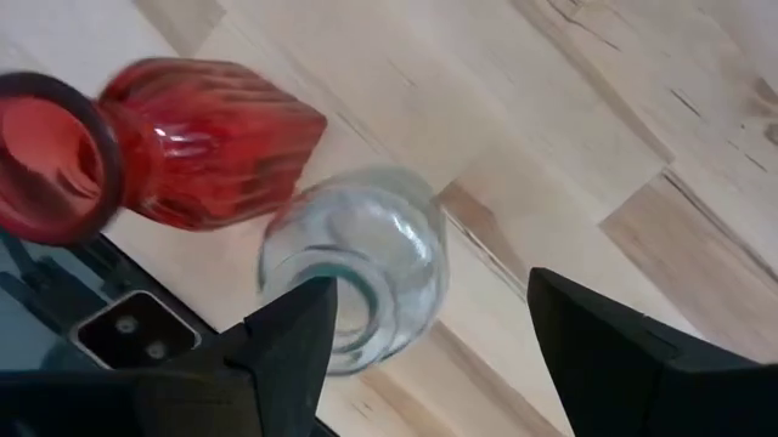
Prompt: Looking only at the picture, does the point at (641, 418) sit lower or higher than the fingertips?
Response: lower

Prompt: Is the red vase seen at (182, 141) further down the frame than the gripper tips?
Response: no

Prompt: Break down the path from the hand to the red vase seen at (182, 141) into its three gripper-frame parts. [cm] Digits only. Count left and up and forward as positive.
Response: [7.0, 3.8, 1.4]

